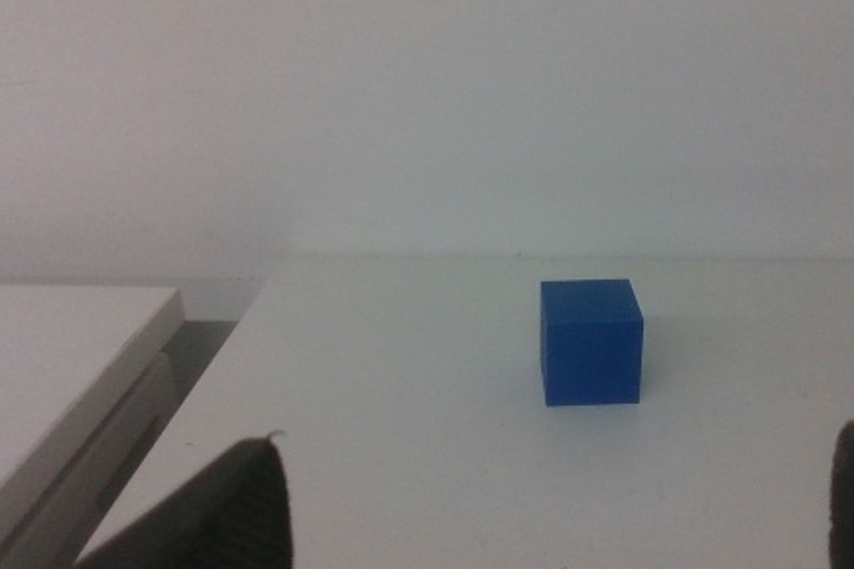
Question: Please report the distance between the fingertips and the blue cube at <591, 339>. I need it in centimeters. Number only.
Answer: 32.5

